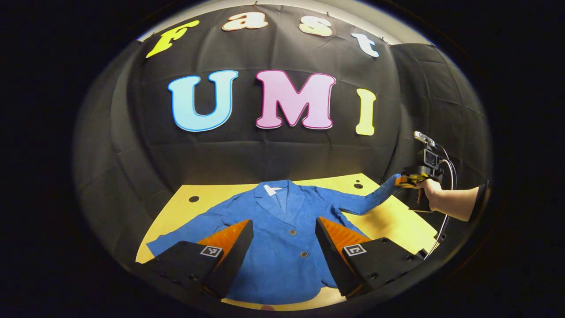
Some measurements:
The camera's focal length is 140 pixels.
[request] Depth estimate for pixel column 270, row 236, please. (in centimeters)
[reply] 37.5 centimeters
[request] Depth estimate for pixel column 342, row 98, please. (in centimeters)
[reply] 58.6 centimeters
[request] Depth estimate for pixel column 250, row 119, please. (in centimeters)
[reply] 58.3 centimeters
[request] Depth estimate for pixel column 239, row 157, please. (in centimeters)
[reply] 65.3 centimeters
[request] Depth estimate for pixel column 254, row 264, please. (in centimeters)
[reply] 27.5 centimeters
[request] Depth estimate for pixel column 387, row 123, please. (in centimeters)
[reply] 72.8 centimeters
